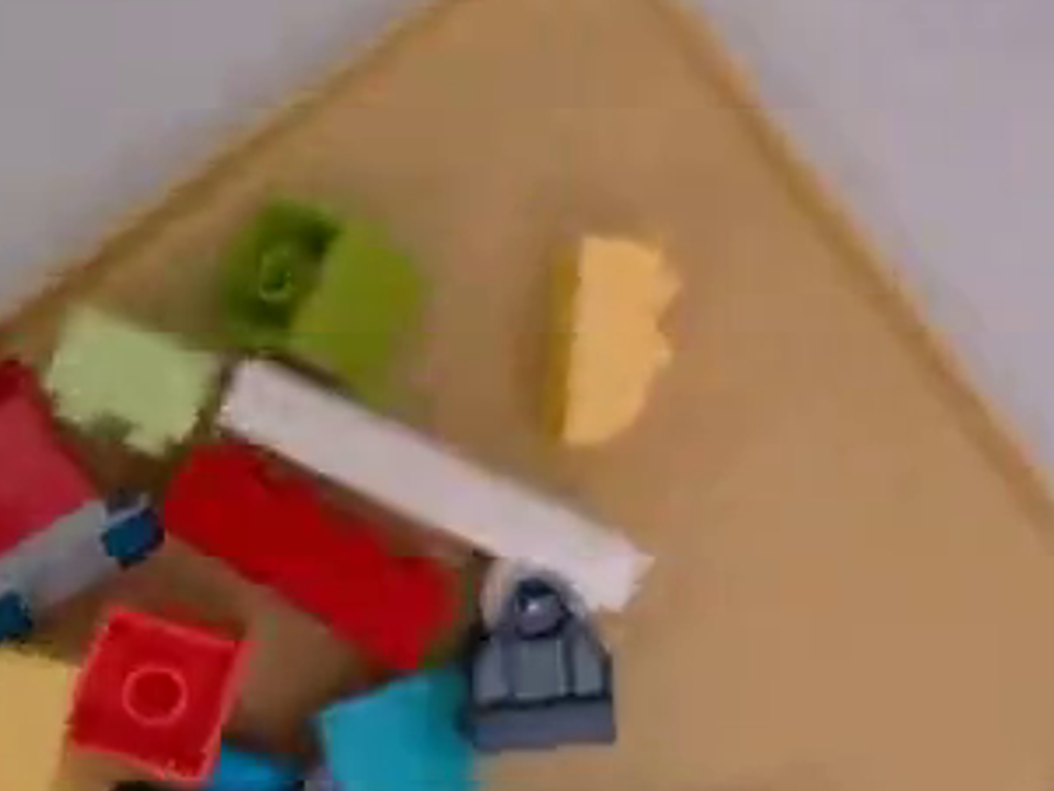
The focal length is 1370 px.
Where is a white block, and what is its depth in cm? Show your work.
Location: (383, 460)
Edges: (229, 386), (635, 584)
Apparent size = sqrt((635 - 229)^2 + (584 - 386)^2) = 452 px
Real size: about 9.8 cm
Distance from the camera = focal length * real size / apparent size = 1370 * 9.8 / 452 = 29.7 cm
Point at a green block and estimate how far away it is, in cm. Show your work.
Location: (320, 295)
Edges: (230, 258), (410, 327)
Apparent size = sqrt((410 - 230)^2 + (327 - 258)^2) = 193 px
Real size: about 4.4 cm
Distance from the camera = focal length * real size / apparent size = 1370 * 4.4 / 193 = 31.2 cm
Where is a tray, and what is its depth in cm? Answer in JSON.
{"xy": [887, 670], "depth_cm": 35.3}
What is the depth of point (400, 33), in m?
0.334
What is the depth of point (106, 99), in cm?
33.0
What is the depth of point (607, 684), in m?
0.308
